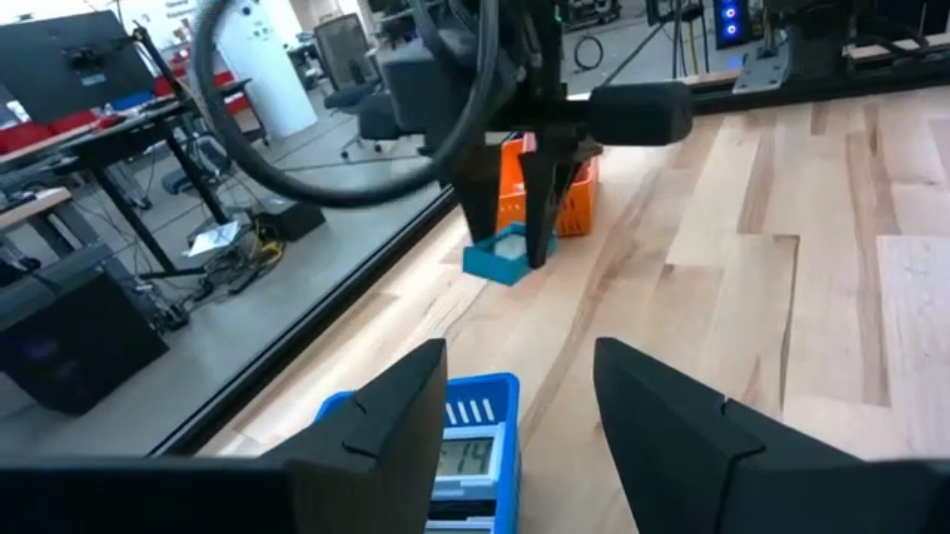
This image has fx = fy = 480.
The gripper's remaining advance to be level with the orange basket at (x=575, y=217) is 33.0cm.
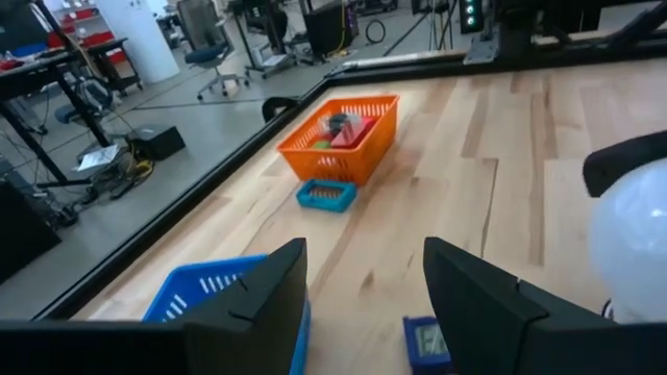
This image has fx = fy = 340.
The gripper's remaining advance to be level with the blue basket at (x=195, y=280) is 12.9cm.
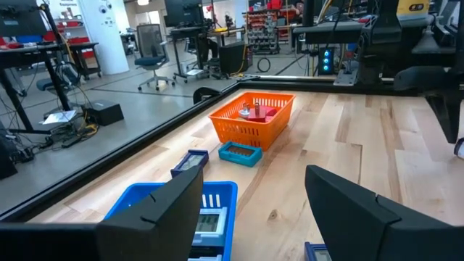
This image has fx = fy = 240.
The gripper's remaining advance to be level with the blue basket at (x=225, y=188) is 10.3cm.
